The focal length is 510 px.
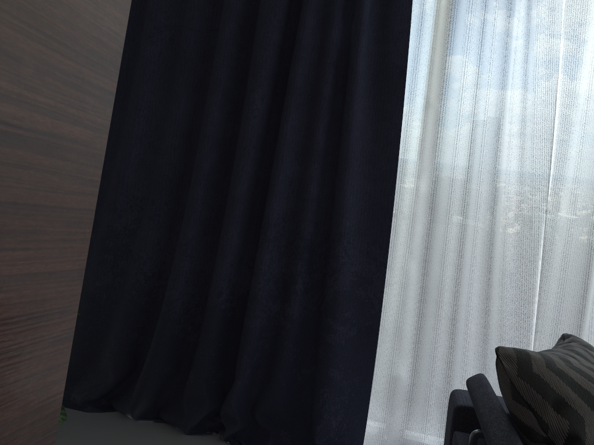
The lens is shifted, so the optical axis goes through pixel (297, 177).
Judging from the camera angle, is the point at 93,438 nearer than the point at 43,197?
No

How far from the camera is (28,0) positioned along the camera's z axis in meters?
0.85

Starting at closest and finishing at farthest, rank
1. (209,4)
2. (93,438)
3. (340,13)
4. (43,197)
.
(43,197)
(93,438)
(340,13)
(209,4)

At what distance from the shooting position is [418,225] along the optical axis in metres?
2.16

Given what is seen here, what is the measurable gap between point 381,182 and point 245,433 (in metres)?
1.20

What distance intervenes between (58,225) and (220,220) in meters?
1.34

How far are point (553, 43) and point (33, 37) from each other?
197 centimetres

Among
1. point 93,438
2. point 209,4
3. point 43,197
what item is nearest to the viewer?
point 43,197

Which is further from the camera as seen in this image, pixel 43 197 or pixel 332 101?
pixel 332 101

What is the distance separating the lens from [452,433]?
144 cm

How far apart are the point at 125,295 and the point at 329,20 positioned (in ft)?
5.01

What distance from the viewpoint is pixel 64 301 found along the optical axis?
1.03m

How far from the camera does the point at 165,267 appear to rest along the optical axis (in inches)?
92.3

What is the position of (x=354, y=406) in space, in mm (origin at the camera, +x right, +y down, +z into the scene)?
(235, 935, 2085)

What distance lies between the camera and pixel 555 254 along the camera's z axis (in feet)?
6.67

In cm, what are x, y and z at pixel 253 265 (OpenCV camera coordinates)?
(-19, 39, 227)

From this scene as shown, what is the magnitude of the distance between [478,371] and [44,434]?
5.24 feet

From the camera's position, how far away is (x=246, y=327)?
2.14 metres

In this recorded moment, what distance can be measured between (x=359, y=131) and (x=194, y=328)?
45.0 inches

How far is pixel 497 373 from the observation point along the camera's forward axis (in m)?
1.05

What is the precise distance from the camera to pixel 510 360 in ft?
3.43

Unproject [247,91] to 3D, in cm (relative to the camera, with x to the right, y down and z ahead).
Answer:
(-22, -38, 227)
